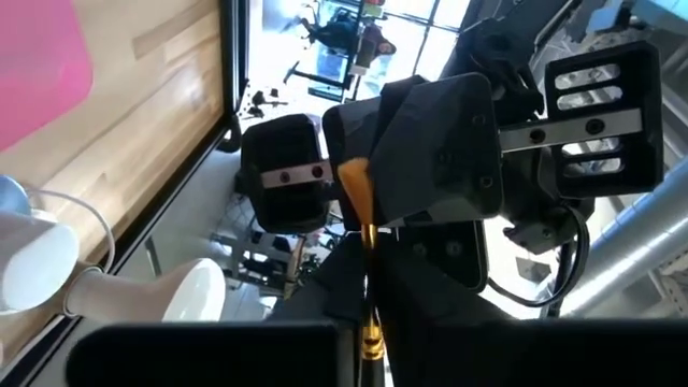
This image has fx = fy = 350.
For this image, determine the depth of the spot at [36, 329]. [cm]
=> around 32.8 cm
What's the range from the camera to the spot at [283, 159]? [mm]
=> around 200 mm
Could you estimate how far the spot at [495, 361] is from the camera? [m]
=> around 0.040 m
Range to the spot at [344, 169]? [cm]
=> around 9.6 cm
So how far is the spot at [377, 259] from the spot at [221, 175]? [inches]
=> around 127.0 in
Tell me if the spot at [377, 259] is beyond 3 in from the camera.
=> yep
